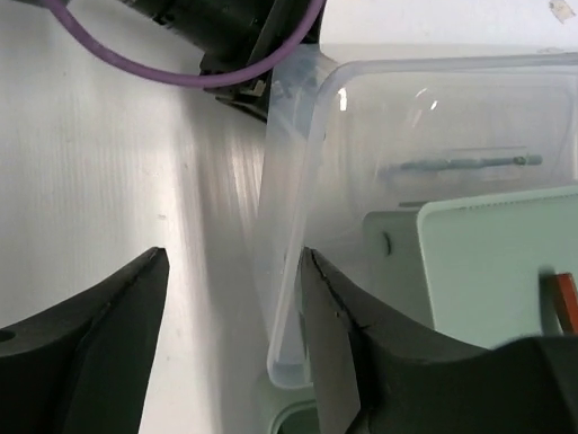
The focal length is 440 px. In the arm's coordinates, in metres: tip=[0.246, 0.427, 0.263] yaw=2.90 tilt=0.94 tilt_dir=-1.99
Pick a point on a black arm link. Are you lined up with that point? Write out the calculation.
Black arm link: pixel (219, 10)
Spot straight below the gripper: (181, 234)
Offset right in the picture ≈ 0.013 m
Offset up in the picture ≈ 0.141 m
Picture right, in the arm's axes = (cos(yaw), sin(yaw)) = (cos(2.90), sin(2.90)) = (-0.971, 0.239)
Picture up, in the arm's axes = (-sin(yaw), cos(yaw)) = (-0.239, -0.971)
Move = offset right · picture right + offset up · picture up = 0.013 · (-0.971, 0.239) + 0.141 · (-0.239, -0.971) = (-0.046, -0.134) m
Goal = tip + move = (0.246, 0.427) + (-0.046, -0.134) = (0.200, 0.293) m
Distance to move = √((-0.046)² + (-0.134)²) = 0.142 m
Lined up (within 0.02 m)? 0.142 ≥ 0.02, so no
